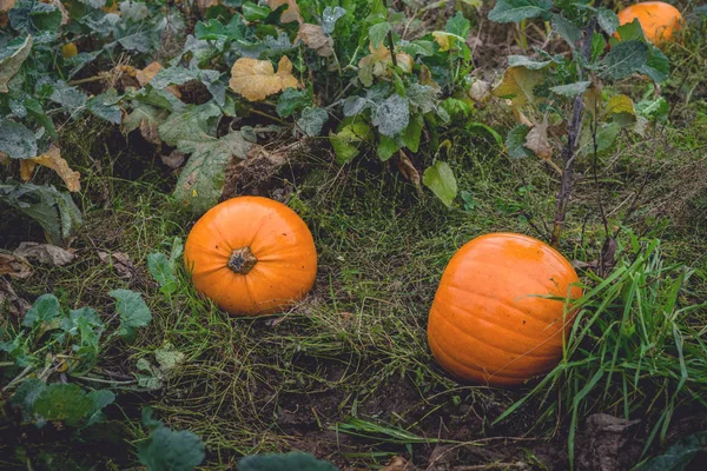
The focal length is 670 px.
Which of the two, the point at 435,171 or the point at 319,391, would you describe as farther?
the point at 435,171

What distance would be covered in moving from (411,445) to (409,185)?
1.31 meters

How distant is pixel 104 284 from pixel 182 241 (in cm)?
35

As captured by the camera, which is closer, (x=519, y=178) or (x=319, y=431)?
(x=319, y=431)

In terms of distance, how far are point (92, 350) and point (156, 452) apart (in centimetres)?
63

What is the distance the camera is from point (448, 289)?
2.24 m

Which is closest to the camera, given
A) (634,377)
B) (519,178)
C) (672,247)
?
(634,377)

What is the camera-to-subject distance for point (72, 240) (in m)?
2.81

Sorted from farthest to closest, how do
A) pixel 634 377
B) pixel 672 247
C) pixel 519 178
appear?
pixel 519 178, pixel 672 247, pixel 634 377

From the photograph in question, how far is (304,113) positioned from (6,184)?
123 centimetres

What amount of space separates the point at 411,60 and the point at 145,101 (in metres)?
1.22

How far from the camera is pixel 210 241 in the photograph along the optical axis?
253 cm

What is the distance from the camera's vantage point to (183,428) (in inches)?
84.0

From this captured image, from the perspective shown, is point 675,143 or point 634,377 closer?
point 634,377

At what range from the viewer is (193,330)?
97.1 inches

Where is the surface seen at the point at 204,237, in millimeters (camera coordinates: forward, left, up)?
(2545, 564, -7)

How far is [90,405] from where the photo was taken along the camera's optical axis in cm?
191

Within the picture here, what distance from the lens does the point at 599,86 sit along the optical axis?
7.20 feet

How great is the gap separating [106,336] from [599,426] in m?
1.68

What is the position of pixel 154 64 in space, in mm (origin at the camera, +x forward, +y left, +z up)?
(3273, 966, 834)

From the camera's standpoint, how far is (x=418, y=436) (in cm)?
212

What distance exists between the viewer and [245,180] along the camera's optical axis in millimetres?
2939

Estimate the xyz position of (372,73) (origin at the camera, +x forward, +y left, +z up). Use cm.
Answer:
(282, -8, 68)
